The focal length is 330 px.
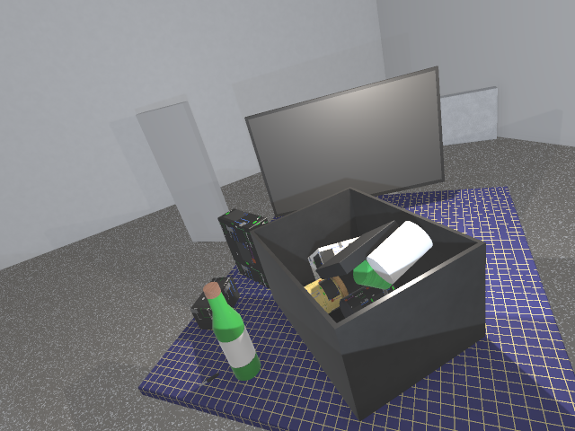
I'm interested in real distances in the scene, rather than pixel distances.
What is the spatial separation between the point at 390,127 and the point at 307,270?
490 millimetres

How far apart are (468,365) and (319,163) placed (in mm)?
664

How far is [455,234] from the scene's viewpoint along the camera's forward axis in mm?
600

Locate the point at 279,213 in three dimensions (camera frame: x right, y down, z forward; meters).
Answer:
(-0.026, -0.008, 1.137)

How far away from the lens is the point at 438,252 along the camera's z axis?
66.4 centimetres

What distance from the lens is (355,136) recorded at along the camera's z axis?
1006 millimetres

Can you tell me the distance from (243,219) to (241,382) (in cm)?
40.8

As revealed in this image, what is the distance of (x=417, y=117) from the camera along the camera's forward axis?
973mm

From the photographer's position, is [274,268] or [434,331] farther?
[274,268]

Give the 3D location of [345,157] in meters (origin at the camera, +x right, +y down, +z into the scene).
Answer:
(0.181, -0.181, 1.038)

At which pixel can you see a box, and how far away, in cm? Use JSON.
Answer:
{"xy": [356, 253], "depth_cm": 64.4}

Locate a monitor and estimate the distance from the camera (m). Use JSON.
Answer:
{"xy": [352, 142], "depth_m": 1.015}

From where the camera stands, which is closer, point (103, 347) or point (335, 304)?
point (335, 304)

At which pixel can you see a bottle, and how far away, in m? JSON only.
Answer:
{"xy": [232, 335], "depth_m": 0.648}

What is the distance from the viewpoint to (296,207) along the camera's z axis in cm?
112.5

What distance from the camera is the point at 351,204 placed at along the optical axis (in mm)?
911

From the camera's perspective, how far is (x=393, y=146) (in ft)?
3.332

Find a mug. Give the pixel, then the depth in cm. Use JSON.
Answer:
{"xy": [400, 251], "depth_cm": 59.6}

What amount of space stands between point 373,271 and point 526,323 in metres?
0.316

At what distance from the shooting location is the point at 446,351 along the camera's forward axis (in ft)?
2.004

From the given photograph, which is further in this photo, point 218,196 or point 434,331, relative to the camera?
point 218,196
